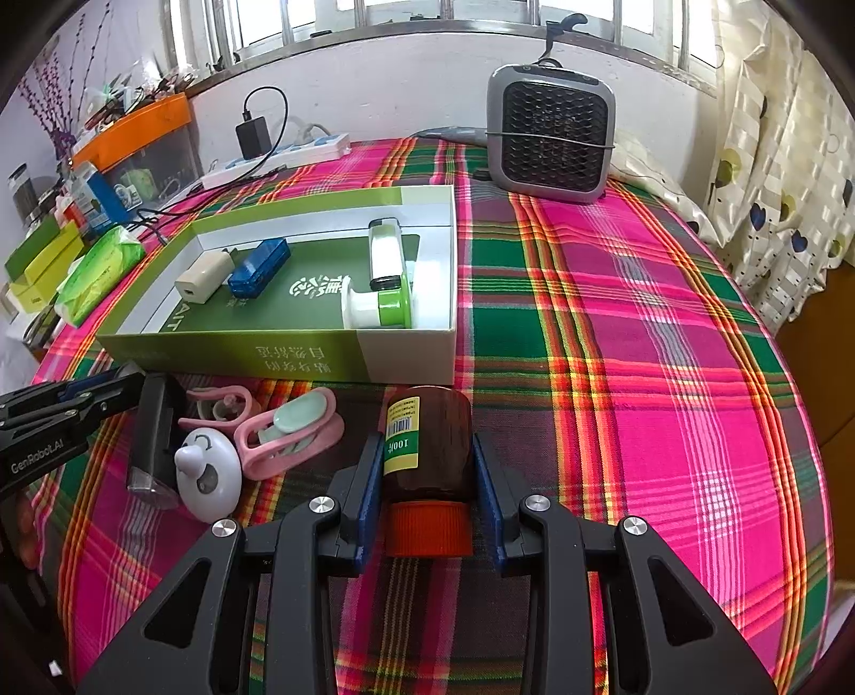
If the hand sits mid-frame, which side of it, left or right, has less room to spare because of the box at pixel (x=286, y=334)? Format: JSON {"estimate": "left"}
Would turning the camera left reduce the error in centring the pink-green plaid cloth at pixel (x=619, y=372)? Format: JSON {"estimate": "no"}
